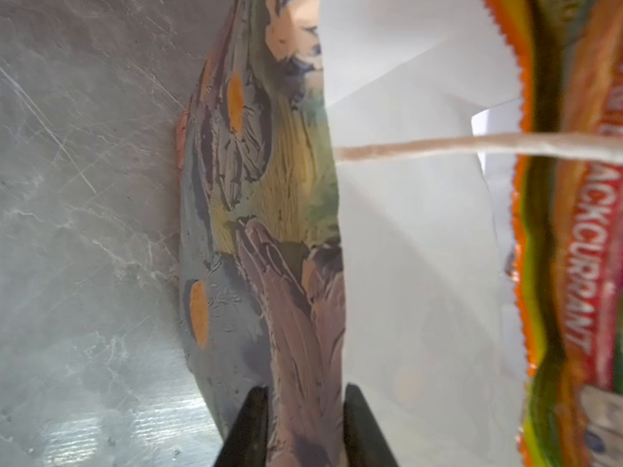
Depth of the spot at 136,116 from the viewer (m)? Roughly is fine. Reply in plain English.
Maybe 0.30 metres.
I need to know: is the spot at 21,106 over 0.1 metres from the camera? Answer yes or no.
yes
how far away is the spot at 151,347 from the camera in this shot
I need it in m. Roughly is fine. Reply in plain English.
About 0.31 metres from the camera.
